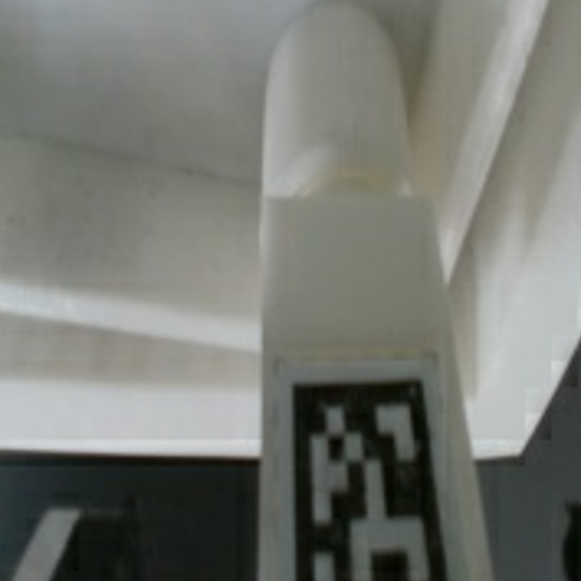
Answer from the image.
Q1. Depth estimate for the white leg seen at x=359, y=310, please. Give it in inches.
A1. 3.3 inches

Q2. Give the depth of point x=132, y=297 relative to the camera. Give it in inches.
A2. 4.9 inches

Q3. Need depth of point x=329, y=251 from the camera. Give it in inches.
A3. 3.5 inches

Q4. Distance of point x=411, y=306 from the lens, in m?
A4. 0.085 meters

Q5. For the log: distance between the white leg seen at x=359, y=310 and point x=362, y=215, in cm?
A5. 1.2 centimeters

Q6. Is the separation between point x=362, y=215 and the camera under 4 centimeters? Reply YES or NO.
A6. NO

